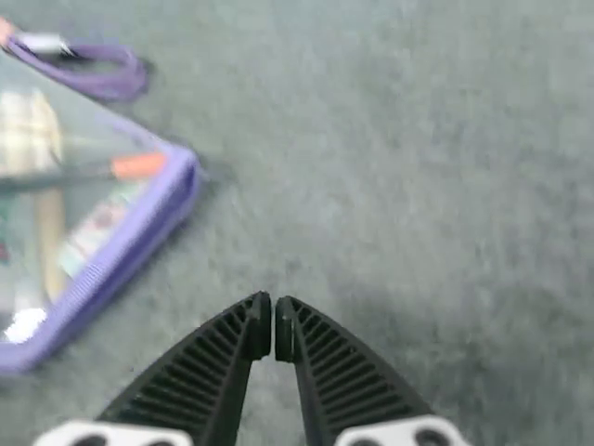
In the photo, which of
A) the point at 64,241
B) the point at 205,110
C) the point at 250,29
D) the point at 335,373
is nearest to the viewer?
the point at 335,373

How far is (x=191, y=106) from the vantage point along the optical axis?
0.818 ft

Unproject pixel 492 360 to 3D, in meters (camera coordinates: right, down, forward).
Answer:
(0.080, 0.059, 0.181)

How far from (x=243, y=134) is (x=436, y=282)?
5.20 inches

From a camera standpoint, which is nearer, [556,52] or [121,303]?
[121,303]

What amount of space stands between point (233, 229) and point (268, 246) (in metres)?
0.02

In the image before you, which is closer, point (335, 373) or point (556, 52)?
point (335, 373)

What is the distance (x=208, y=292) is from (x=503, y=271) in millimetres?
140

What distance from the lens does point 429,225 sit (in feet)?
0.69

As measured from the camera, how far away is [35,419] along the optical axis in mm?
172

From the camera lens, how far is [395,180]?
224 mm

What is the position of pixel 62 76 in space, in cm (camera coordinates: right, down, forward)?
(-15.1, -9.1, 26.0)

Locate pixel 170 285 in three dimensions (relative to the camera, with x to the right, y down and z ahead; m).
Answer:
(-0.064, 0.029, 0.198)

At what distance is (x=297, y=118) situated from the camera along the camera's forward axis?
245 mm

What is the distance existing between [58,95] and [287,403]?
0.730 ft

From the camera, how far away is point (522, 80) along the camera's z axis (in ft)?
0.84

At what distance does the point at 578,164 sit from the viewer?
228 mm

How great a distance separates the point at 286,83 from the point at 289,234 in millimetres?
104

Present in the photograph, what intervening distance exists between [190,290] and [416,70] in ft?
0.62

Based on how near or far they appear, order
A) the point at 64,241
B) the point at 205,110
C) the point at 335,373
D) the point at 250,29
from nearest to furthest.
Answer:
the point at 335,373 → the point at 64,241 → the point at 205,110 → the point at 250,29

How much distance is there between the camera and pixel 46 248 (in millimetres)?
204

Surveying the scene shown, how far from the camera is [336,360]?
100 millimetres

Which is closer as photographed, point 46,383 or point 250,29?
point 46,383
